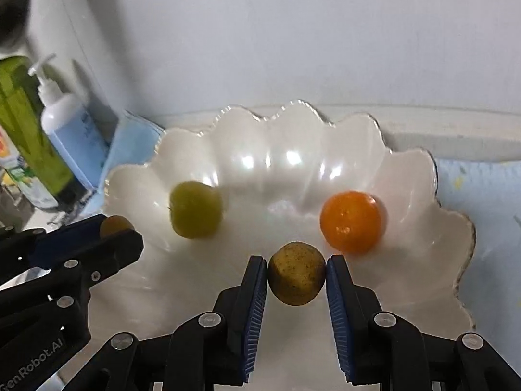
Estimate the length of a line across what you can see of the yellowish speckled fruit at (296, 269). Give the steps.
Actual size ~ 2.7 cm
Endpoints: (296, 241), (296, 306)
Size in pixels = 306 - 241 = 65 px
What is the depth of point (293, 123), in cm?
25.4
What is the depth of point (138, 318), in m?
0.185
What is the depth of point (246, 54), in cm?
23.9
